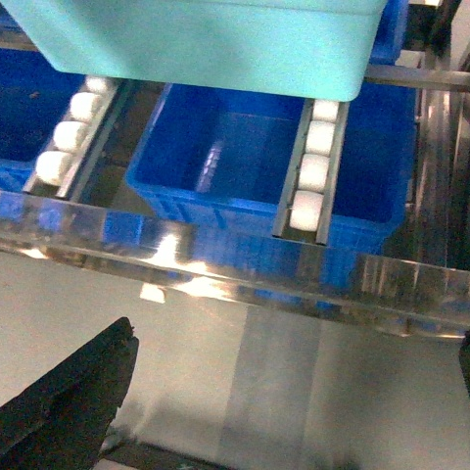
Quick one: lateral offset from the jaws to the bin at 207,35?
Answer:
Left: 55 millimetres.
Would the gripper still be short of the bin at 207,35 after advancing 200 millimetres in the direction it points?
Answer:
Yes.
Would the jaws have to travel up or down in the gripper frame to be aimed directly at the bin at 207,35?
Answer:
Up.
